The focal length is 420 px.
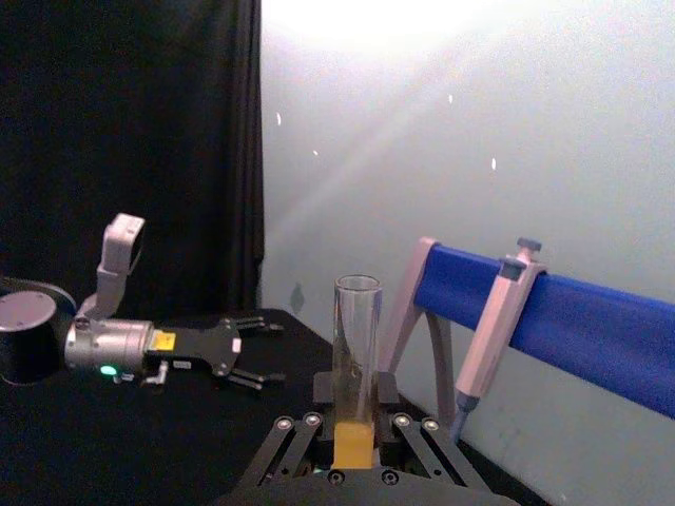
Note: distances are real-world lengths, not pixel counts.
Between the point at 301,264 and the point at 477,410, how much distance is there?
0.504 m

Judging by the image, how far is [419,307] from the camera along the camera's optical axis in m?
0.453

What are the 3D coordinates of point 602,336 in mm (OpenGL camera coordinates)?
(188, -59, -290)

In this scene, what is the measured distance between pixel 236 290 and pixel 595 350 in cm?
91.7

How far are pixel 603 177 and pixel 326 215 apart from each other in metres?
0.516

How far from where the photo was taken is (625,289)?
1.249 ft

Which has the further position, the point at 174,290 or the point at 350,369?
the point at 174,290

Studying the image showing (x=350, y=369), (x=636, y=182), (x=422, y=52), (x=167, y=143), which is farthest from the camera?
(x=167, y=143)

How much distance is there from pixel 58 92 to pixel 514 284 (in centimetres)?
92.7

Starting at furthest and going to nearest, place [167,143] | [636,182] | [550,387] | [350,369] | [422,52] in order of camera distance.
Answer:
[167,143], [422,52], [550,387], [636,182], [350,369]

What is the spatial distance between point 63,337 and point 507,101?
0.544 m

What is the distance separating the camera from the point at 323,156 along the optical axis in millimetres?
823

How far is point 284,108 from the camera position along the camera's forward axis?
0.949 m

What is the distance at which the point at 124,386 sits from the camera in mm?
612

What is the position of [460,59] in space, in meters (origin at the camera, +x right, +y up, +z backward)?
(0.160, 0.248, -0.528)

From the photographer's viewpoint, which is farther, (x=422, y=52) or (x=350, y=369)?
(x=422, y=52)

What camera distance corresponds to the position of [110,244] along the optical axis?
358 millimetres

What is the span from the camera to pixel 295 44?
88.7 cm

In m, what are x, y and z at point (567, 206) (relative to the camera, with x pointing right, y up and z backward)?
(0.239, 0.048, -0.423)

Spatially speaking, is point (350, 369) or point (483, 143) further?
point (483, 143)

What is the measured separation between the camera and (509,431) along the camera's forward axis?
49.7 centimetres

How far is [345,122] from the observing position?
2.469 ft

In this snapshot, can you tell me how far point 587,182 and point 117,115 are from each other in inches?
35.27
